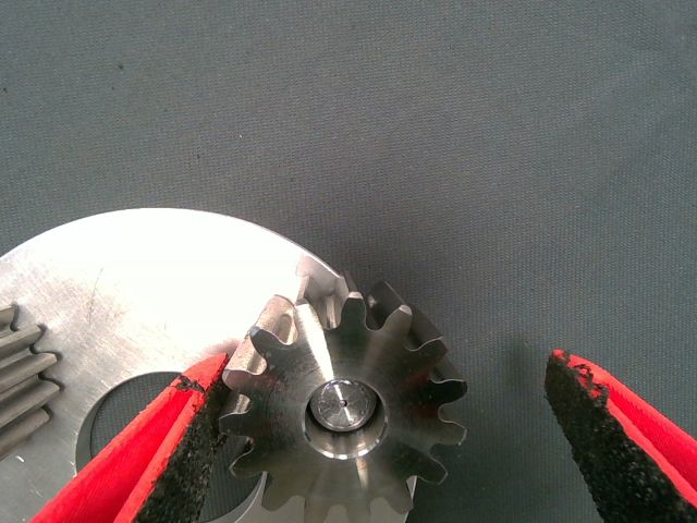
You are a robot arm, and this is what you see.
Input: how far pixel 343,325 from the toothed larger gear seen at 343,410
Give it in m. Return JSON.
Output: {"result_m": 0.019}
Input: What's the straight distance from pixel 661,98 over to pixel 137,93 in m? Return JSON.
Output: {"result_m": 0.150}
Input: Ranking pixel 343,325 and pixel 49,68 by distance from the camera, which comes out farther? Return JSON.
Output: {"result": "pixel 49,68"}
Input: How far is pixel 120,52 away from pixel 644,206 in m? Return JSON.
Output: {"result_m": 0.155}
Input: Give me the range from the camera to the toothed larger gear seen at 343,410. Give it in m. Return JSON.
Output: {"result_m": 0.083}
